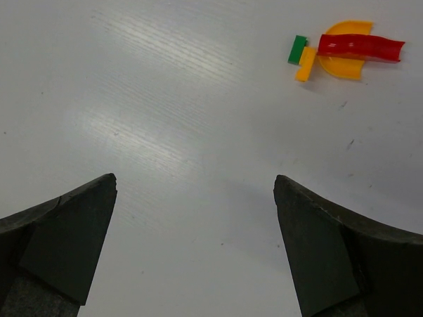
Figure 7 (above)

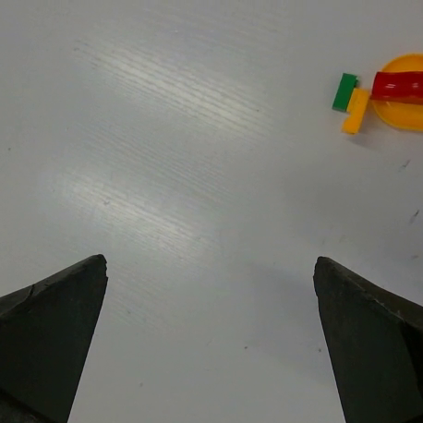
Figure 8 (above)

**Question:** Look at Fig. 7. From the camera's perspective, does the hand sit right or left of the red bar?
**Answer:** left

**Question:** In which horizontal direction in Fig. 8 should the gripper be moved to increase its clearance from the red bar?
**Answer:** left

